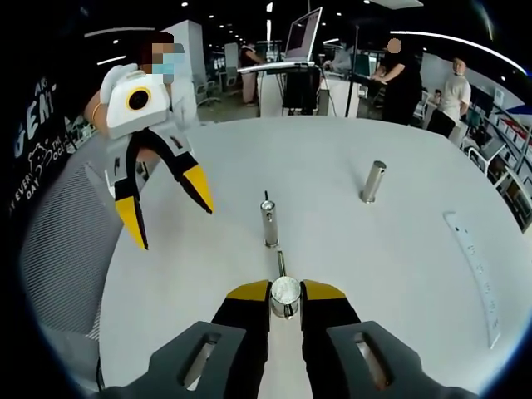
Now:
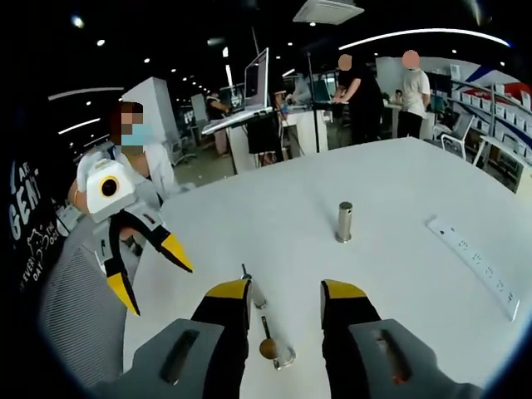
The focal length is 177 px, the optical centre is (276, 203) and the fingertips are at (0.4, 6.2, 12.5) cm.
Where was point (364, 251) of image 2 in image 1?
[383, 219]
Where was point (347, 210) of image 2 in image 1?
[381, 169]
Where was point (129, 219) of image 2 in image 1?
[152, 139]
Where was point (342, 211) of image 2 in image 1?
[374, 169]
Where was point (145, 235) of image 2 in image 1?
[166, 161]
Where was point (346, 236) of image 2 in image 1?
[369, 198]
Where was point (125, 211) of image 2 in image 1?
[150, 130]
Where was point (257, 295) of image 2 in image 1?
[275, 231]
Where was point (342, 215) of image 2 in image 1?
[373, 174]
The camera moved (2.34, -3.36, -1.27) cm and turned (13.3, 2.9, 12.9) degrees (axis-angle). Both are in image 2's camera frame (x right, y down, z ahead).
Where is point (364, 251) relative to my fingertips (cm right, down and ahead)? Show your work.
Match in image 1: (383, 219)
Lens distortion: too large to triangulate
Depth: about 23.7 cm
Right of the camera: about 13.3 cm
Down from the camera: about 7.3 cm
From the fingertips = (right, down, depth) - fingertips = (13.3, 7.3, 23.7) - (0.4, 6.2, 12.5) = (12.9, 1.1, 11.2) cm
Between the fingers? no
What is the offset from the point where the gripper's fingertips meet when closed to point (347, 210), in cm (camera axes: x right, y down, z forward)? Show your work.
Match in image 1: (381, 169)
Lens distortion: too large to triangulate
Depth: about 23.0 cm
Right of the camera: about 9.8 cm
Down from the camera: about 1.0 cm
From the fingertips = (right, down, depth) - fingertips = (9.8, 1.0, 23.0) - (0.4, 6.2, 12.5) = (9.4, -5.2, 10.5) cm
Between the fingers? no
